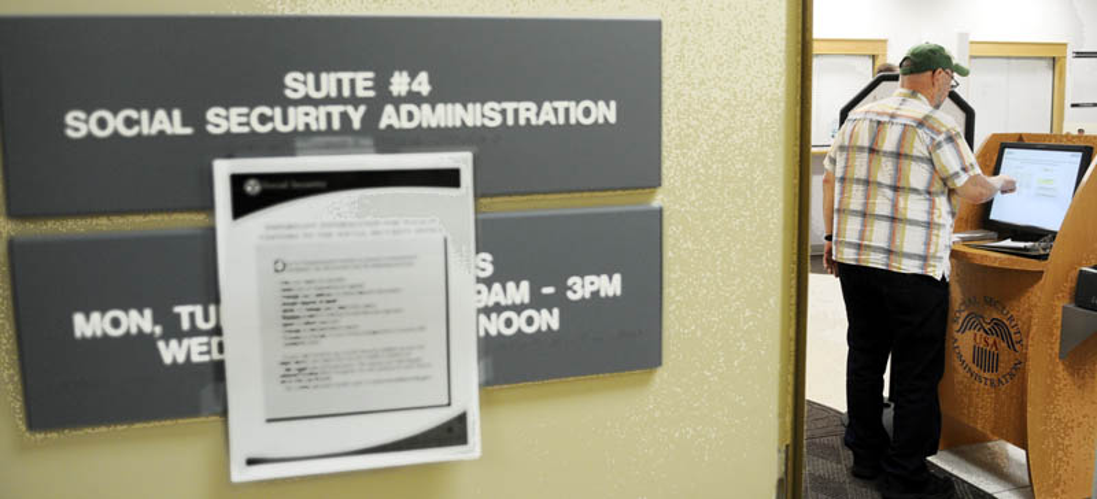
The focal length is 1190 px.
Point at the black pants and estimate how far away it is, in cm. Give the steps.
Pixel: (912, 368)
Opposite edges: (890, 272), (896, 480)
Apparent span = √((896 - 890)² + (480 - 272)²) = 208 px
Real span ≈ 84.9 cm
Distance = focal length · real span / apparent span = 1190 · 84.9 / 208 = 485.7 cm
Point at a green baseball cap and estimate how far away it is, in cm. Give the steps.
Pixel: (930, 61)
Opposite edges: (902, 58), (967, 69)
Apparent span = √((967 - 902)² + (69 - 58)²) = 66 px
Real span ≈ 25.9 cm
Distance = focal length · real span / apparent span = 1190 · 25.9 / 66 = 467.0 cm
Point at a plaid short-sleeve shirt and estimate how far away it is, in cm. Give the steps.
Pixel: (897, 185)
Opposite edges: (891, 270), (905, 89)
Apparent span = √((905 - 891)² + (270 - 89)²) = 182 px
Real span ≈ 70.5 cm
Distance = focal length · real span / apparent span = 1190 · 70.5 / 182 = 461.0 cm
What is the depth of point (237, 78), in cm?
232.6
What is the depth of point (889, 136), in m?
4.626
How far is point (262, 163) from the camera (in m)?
2.337
